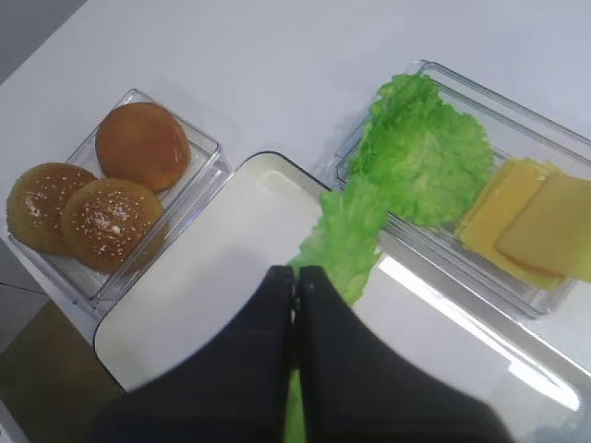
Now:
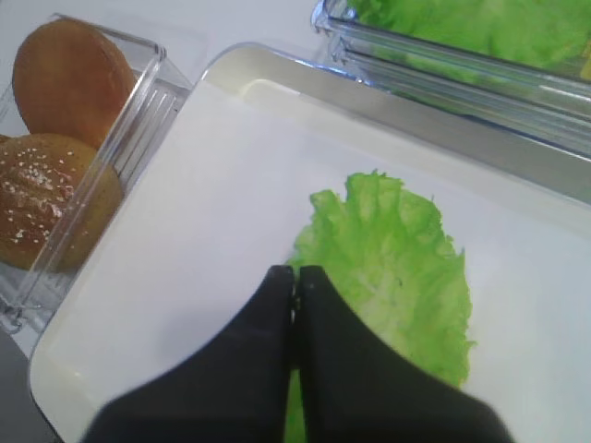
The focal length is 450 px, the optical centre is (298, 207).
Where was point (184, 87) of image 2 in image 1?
[223, 163]
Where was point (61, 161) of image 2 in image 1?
[136, 203]
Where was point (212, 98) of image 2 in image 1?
[244, 178]
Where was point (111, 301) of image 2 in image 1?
[158, 302]
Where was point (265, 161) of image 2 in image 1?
[275, 228]
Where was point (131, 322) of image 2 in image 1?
[173, 318]
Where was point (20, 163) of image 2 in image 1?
[110, 201]
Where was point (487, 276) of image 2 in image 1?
[393, 324]
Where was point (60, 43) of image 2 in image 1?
[143, 119]
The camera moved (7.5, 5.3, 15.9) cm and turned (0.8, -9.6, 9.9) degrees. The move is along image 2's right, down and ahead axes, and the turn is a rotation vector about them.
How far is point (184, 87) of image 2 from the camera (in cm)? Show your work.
Same point in image 1: (223, 163)
Lens distortion: small
With the camera's turn undone = (223, 163) rotated by (-0.8, 9.6, -9.9) degrees = (293, 177)
Shift in x = 293 - 184 = 109 px
Pixels from centre = 293 - 298 = -5 px
Depth = (focal length * move right - pixels from centre * move ahead) / shift = (450 * 7.5 - (-5) * 15.9) / 109 = (3375 - (-79.5)) / 109 = 3454.5 / 109 = 31.7 cm
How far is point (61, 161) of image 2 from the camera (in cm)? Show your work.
Same point in image 1: (136, 203)
Lens distortion: small
With the camera's turn undone = (136, 203) rotated by (-0.8, 9.6, -9.9) degrees = (219, 230)
Shift in x = 219 - 61 = 158 px
Pixels from centre = 219 - 298 = -79 px
Depth = (focal length * move right - pixels from centre * move ahead) / shift = (450 * 7.5 - (-79) * 15.9) / 158 = (3375 - (-1256.1)) / 158 = 4631.1 / 158 = 29.3 cm
